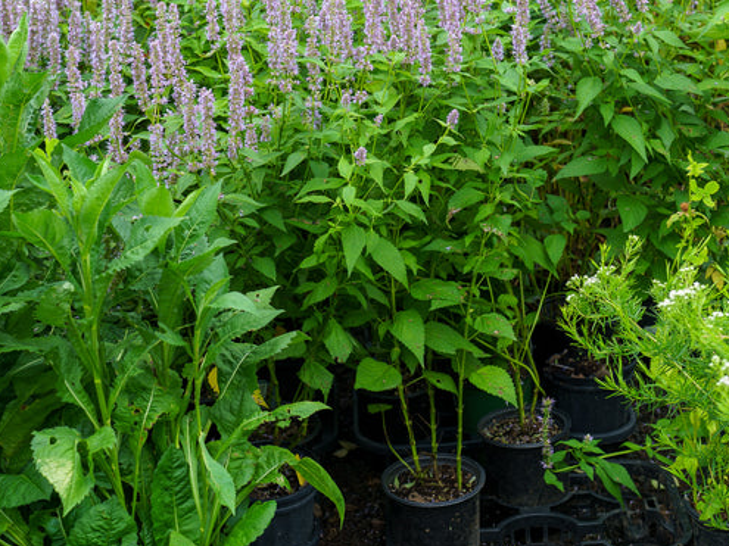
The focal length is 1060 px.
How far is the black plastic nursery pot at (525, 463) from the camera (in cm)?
301.8
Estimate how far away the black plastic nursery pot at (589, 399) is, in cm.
327.9
